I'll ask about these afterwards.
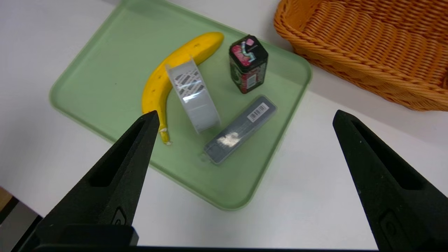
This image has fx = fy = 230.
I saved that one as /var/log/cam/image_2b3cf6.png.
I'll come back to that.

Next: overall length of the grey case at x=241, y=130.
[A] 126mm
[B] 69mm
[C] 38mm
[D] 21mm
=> [A] 126mm
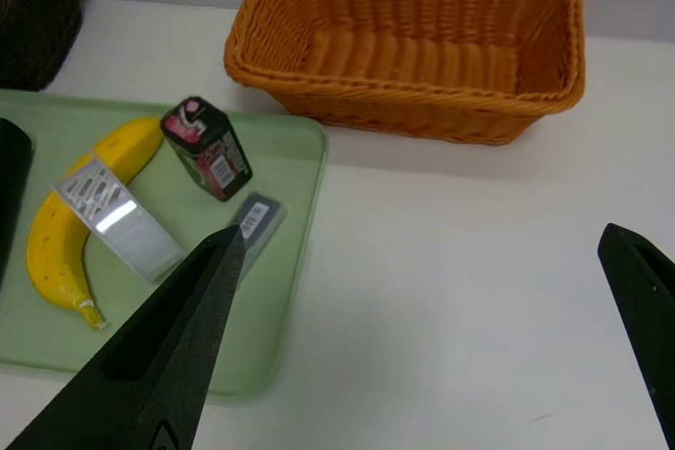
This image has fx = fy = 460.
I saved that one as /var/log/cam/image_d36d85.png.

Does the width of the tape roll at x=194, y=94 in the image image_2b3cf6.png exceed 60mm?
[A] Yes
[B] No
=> [B] No
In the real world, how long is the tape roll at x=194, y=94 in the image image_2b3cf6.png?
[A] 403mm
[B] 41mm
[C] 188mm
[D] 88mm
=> [D] 88mm
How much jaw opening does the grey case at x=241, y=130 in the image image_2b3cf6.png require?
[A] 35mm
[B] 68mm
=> [A] 35mm
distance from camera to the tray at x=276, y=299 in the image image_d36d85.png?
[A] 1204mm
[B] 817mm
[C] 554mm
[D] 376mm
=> [D] 376mm
